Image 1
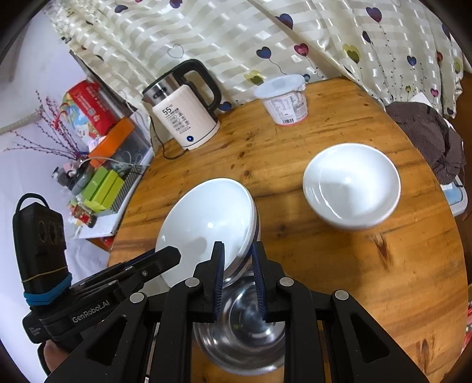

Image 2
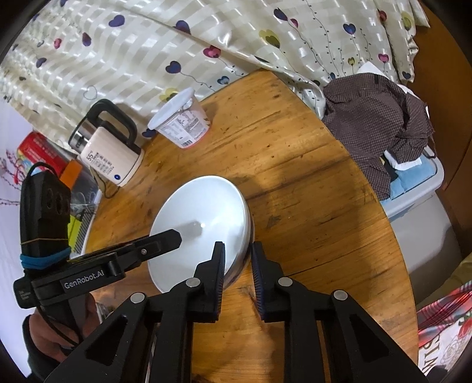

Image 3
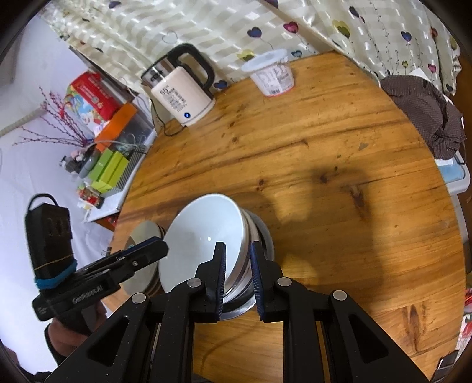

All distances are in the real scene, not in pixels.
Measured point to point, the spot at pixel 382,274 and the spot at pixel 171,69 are 0.636 m apart.
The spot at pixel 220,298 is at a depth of 0.076 m.
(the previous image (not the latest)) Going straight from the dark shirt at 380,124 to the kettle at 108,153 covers 0.749 m.
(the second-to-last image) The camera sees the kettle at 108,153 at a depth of 0.407 m.
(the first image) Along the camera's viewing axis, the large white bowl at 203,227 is 0.193 m out.
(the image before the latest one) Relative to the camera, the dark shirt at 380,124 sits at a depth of 0.337 m.
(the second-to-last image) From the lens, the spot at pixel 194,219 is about 0.189 m away.
